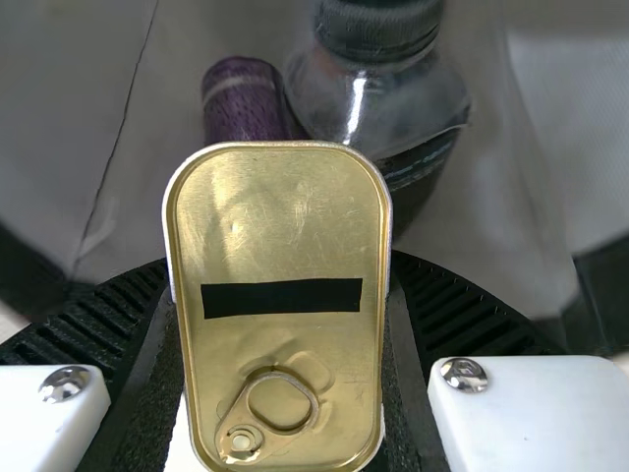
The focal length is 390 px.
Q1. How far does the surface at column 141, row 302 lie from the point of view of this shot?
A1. ~3.6 in

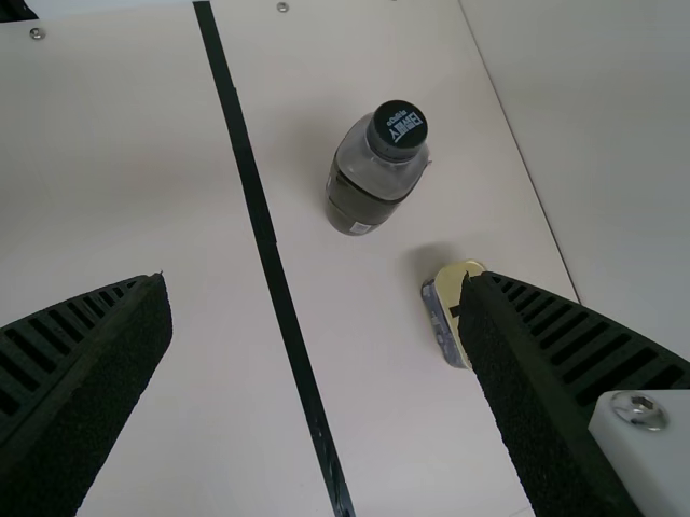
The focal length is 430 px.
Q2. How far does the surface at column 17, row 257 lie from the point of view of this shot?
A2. ~14.8 in

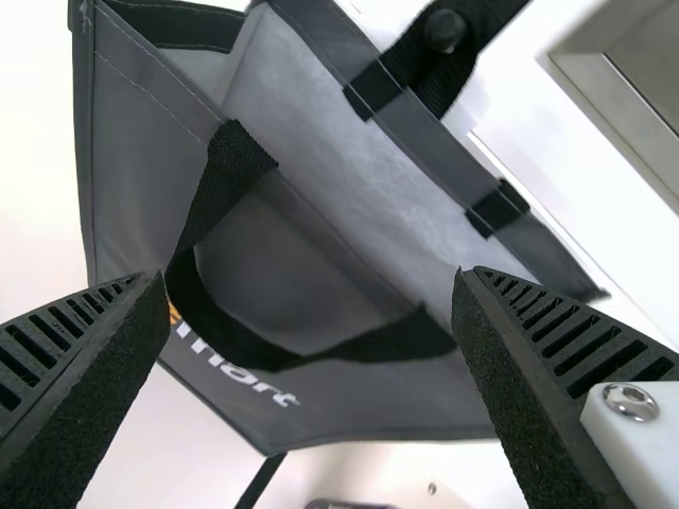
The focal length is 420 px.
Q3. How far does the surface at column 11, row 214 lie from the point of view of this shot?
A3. ~18.8 in

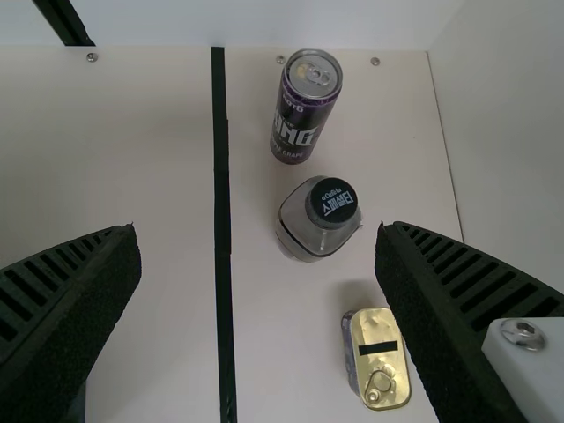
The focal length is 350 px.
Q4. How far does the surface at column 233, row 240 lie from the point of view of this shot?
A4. ~16.6 in

